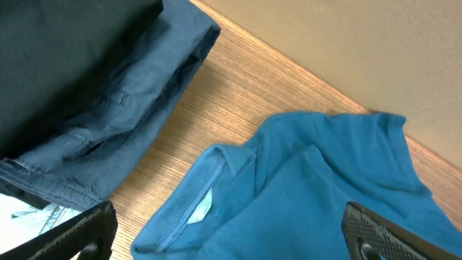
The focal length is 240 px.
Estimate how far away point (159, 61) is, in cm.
22.1
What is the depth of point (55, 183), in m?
0.20
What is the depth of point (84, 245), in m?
0.08
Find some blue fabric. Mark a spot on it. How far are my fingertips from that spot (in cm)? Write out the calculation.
Where the fingertips would meet: at (228, 213), depth: about 9.5 cm
Blue fabric: at (73, 170), depth: about 20.4 cm
Ahead = object depth - fingertip depth = 20.4 - 9.5 = 10.9 cm
Right of the fingertips: about -13.8 cm
Down from the fingertips: about 0.2 cm
Distance = sqrt(ahead^2 + right^2 + down^2) = sqrt(10.9^2 + (-13.8)^2 + 0.2^2) = 17.6 cm
